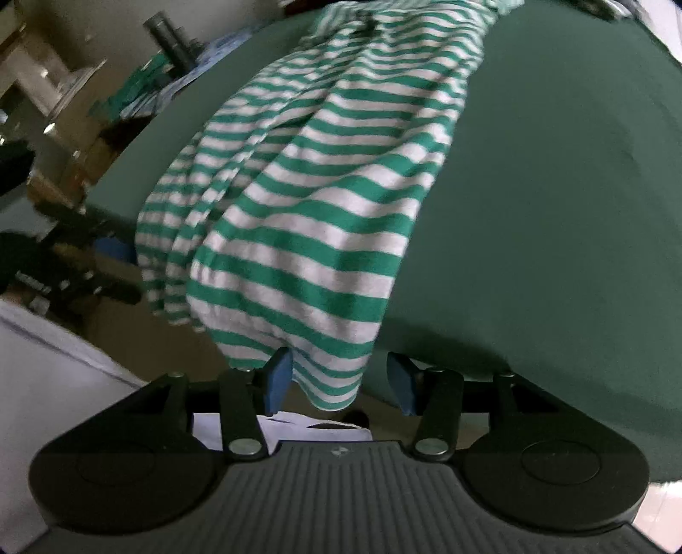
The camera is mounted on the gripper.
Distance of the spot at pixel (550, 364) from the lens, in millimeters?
The depth is 104 mm.
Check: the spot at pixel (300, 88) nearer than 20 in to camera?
yes
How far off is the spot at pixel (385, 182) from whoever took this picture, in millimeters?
About 151 mm.
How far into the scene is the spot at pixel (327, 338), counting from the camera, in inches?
It's 5.3 in away.
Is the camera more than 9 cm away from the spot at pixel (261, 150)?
yes
